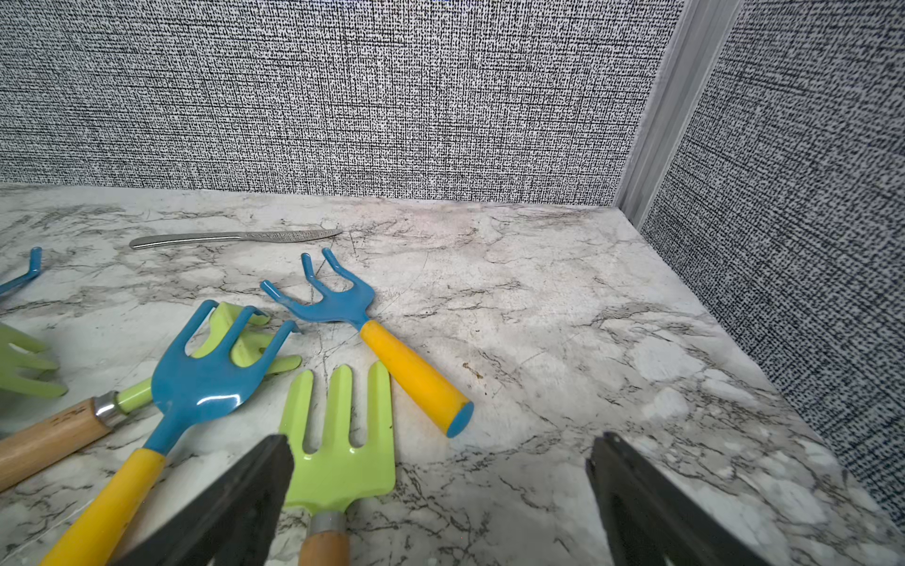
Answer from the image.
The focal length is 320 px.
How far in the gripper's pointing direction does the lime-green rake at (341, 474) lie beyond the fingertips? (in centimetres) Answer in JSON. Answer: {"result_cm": 5.1}
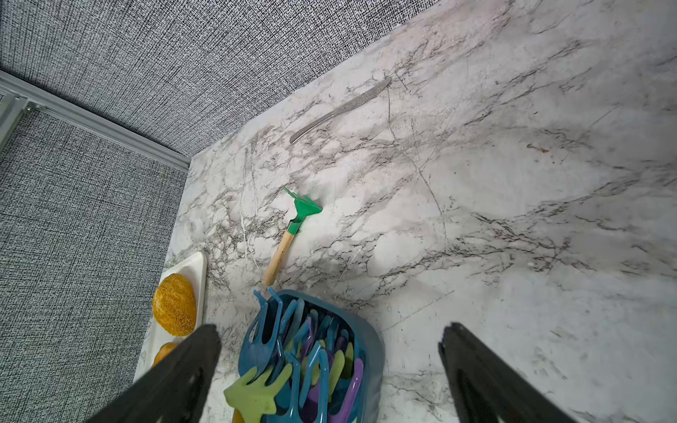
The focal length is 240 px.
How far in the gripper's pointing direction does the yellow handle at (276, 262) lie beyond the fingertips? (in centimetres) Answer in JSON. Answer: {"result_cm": 25.2}
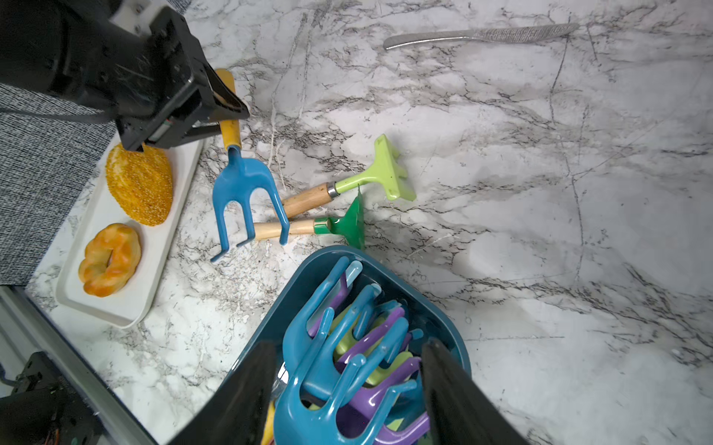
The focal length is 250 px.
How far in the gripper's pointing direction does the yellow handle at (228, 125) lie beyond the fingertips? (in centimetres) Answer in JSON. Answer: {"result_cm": 17.9}
